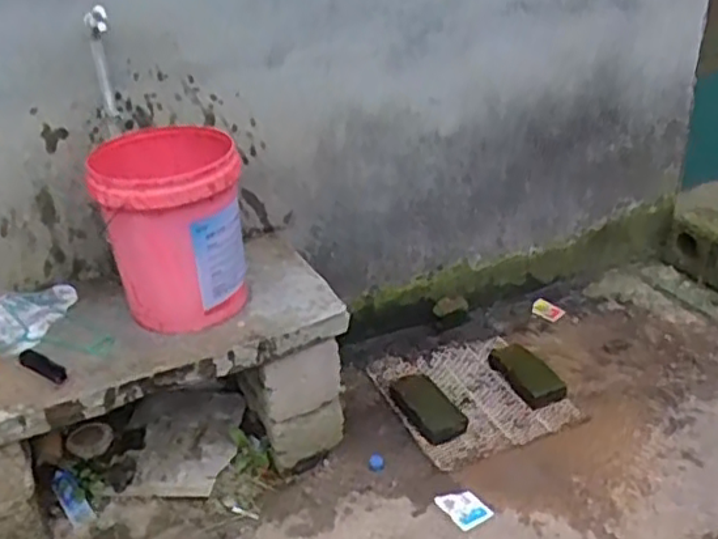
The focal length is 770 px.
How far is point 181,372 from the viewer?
63.37 inches

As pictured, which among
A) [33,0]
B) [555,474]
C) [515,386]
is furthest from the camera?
[515,386]

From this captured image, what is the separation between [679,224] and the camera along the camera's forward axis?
8.106ft

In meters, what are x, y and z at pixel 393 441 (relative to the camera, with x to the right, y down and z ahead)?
(0.087, 0.441, 1.980)

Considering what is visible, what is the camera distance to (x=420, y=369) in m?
2.251

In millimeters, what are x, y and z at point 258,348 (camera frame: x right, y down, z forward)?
(-216, 170, 1657)

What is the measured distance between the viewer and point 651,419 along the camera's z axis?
2.013 meters

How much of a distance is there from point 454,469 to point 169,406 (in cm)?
77.2

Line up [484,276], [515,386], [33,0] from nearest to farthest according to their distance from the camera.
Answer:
[33,0]
[515,386]
[484,276]

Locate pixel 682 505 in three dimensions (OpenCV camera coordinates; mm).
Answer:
(717, 524, 1719)

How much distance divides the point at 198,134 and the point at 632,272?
5.153ft

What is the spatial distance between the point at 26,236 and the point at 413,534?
3.770 feet

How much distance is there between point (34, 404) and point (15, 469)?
0.152 m

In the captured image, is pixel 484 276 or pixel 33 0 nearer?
pixel 33 0

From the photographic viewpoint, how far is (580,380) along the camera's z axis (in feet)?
7.125

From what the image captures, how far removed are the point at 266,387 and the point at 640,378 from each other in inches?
42.43

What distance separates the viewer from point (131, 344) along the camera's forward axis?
5.764ft

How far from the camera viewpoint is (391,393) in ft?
7.026

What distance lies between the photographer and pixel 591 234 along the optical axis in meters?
2.519

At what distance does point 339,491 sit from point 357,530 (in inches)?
5.13

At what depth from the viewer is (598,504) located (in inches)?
69.42

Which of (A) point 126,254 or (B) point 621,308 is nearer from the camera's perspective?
(A) point 126,254

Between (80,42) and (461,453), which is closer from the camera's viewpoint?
(80,42)
